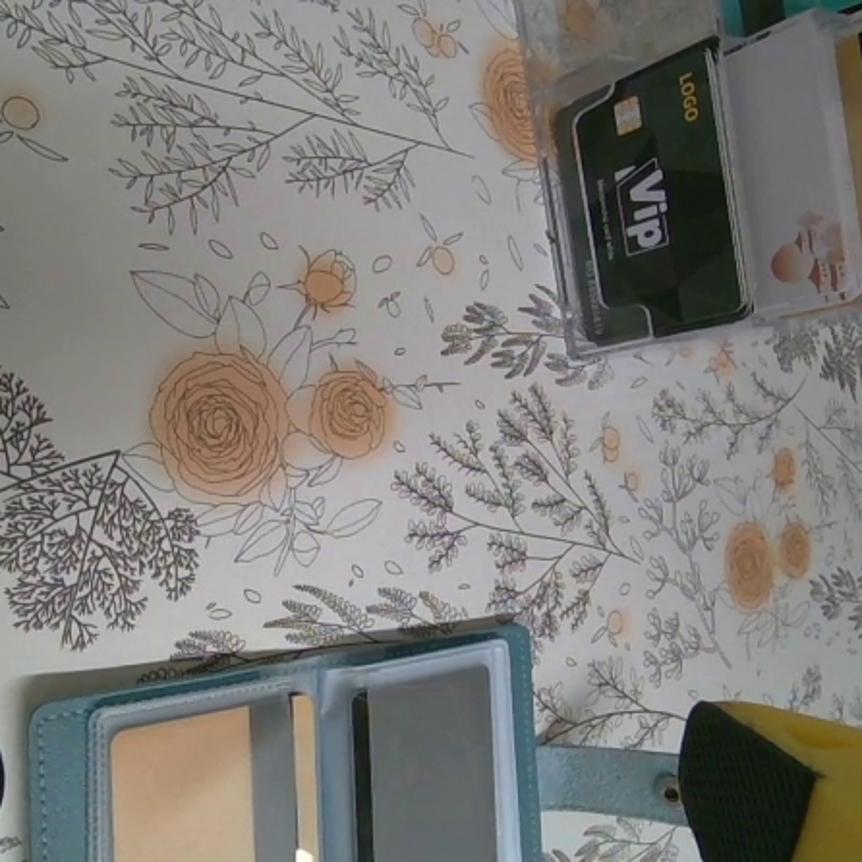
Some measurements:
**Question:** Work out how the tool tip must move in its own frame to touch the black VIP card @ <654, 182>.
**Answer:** 111 mm to the right / 47 mm up / 205 mm forward

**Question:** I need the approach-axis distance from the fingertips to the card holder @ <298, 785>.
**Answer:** 69 mm

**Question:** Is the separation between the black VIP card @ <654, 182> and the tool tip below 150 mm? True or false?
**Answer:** false

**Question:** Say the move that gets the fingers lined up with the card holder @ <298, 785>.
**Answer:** 9 mm to the left / 88 mm down

